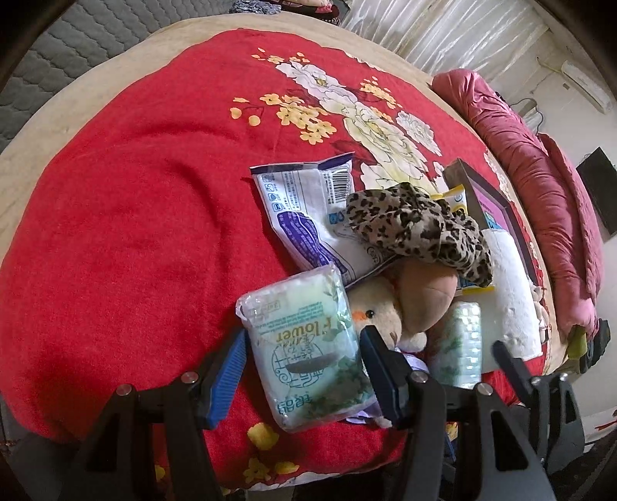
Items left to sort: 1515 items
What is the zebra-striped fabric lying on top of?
The fabric is leopard-print, not zebra-striped; it lies on a pile of assorted items.
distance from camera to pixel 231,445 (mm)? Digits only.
97
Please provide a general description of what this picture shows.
A black gripper is positioned around a green-and-white plastic-wrapped package beside a pile of assorted items, including a leopard-print cloth, on a red floral cloth.
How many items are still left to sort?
There are 1515 items left to sort.
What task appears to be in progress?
Picking up or placing a wrapped package.
